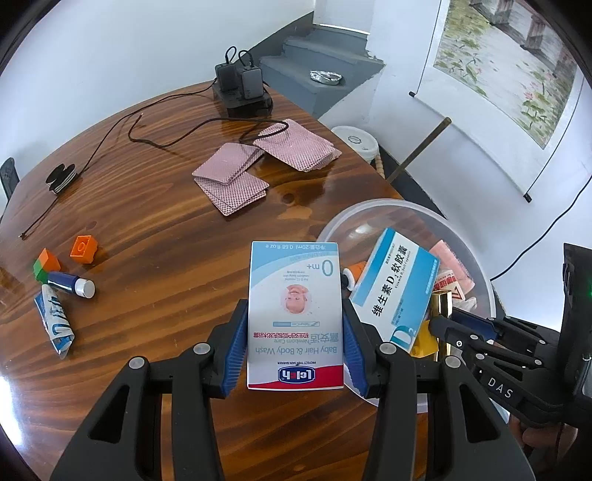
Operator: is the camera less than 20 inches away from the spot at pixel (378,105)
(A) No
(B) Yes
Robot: (A) No
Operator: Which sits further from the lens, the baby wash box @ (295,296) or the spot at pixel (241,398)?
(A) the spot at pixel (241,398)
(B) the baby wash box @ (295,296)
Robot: (A) the spot at pixel (241,398)
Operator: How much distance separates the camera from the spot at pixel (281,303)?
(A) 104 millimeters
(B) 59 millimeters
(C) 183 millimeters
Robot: (A) 104 millimeters
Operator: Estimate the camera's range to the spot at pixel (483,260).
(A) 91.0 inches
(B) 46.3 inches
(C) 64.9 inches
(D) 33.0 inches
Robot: (D) 33.0 inches
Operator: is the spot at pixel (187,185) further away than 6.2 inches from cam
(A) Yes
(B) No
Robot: (A) Yes
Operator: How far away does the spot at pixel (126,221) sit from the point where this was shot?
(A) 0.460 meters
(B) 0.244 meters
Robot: (B) 0.244 meters
